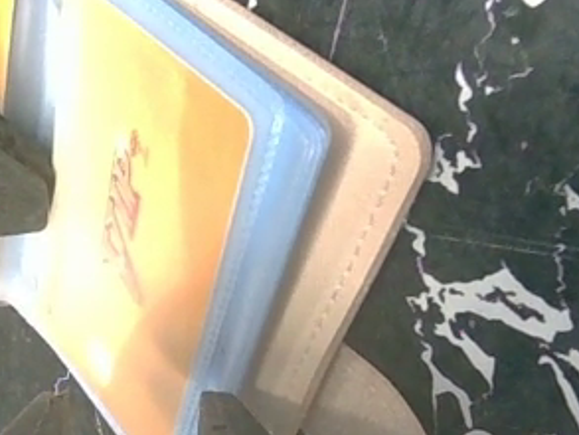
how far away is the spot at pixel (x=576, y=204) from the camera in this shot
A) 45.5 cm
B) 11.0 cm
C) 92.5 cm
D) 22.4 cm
B) 11.0 cm
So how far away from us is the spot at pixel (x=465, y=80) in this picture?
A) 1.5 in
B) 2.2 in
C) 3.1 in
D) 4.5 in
D) 4.5 in
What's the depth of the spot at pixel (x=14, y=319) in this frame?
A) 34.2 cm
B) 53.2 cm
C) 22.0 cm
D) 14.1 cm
C) 22.0 cm
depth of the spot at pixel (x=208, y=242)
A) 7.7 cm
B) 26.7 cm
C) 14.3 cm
C) 14.3 cm
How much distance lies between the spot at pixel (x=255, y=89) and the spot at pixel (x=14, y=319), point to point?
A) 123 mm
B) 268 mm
A) 123 mm
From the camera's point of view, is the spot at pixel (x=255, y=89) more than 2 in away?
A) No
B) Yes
B) Yes
